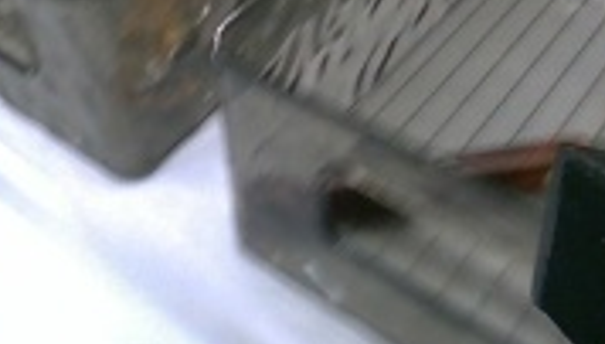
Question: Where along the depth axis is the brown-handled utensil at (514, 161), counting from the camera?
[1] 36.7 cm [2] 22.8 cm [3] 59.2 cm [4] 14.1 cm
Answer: [2] 22.8 cm

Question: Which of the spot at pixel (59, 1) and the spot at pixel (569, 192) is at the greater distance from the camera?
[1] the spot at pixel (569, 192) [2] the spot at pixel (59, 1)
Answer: [2] the spot at pixel (59, 1)

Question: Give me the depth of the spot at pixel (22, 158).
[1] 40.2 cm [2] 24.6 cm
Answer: [2] 24.6 cm

